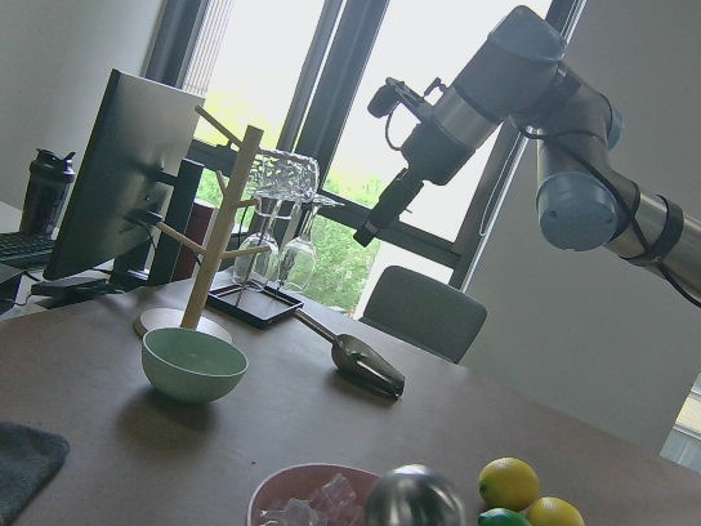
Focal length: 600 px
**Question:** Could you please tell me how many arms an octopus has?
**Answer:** Eight arms

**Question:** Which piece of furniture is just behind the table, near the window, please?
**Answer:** A grey chair

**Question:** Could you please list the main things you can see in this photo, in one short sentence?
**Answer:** I can see a robot arm, a monitor, a wooden stand, glasses, bowls, a scoop, a chair, a dark cloth, a black bottle and some fruit on or around a table.

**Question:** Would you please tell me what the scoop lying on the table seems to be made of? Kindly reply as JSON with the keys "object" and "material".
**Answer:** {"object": "scoop", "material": "metal"}

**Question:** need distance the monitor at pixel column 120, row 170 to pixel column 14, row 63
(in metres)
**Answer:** 1.54

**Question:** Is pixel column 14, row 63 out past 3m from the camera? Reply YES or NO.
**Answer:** NO

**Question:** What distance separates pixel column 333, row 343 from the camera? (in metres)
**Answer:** 1.04

